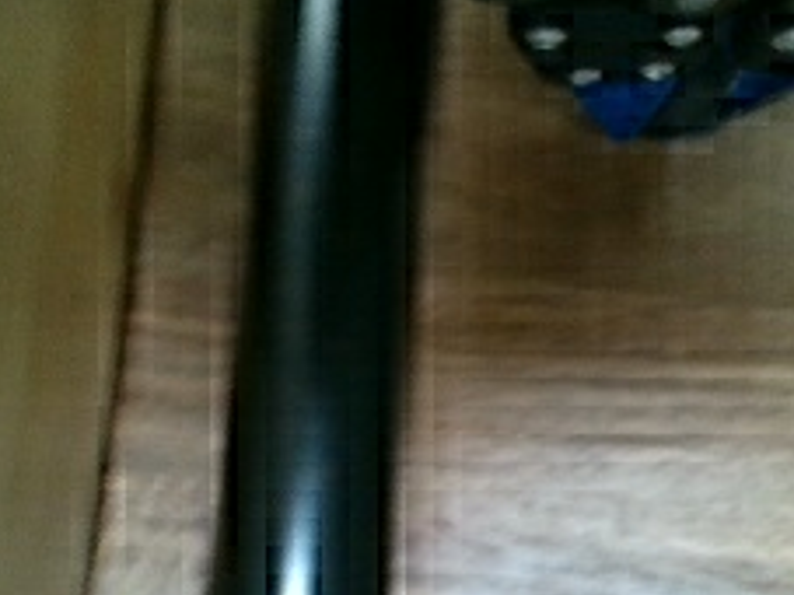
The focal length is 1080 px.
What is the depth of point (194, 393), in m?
0.194
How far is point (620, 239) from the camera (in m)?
0.193
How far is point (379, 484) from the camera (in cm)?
12.4
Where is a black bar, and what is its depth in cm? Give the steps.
Pixel: (299, 593)
Endpoints: (233, 398), (397, 415)
Apparent span = √((397 − 233)² + (415 − 398)²) = 165 px
Real span ≈ 1.9 cm
Distance from the camera = focal length × real span / apparent span = 1080 × 1.9 / 165 = 12.4 cm
